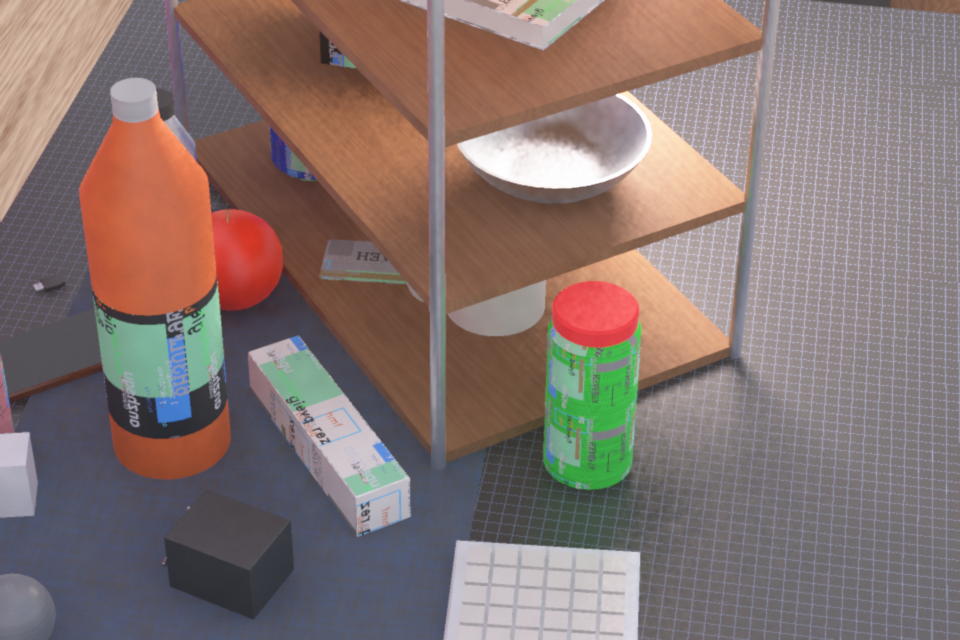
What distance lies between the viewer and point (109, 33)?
151.33 inches

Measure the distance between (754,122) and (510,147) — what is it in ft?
0.648

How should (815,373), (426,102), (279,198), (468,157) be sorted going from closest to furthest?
(426,102) < (468,157) < (815,373) < (279,198)

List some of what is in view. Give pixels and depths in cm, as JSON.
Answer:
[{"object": "plug", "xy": [50, 283], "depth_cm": 172.7}, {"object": "jar", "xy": [591, 384], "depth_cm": 147.5}]

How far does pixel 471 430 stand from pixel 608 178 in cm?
21.9

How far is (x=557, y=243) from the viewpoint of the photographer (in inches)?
60.16

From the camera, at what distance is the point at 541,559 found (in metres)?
1.464

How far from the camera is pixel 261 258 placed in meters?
1.666

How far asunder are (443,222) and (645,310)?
32.3cm

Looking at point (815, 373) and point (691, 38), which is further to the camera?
point (815, 373)

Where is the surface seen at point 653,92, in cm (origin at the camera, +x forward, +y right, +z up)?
(197.2, 16.3, 21.4)

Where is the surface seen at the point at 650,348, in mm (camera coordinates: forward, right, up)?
(1657, 135, -23)

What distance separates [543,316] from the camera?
168.8cm

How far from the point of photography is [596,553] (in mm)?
1473

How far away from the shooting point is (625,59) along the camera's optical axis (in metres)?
1.460

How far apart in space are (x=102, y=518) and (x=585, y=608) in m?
0.360

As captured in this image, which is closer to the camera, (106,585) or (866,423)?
(106,585)

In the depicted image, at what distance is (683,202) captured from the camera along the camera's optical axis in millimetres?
1570
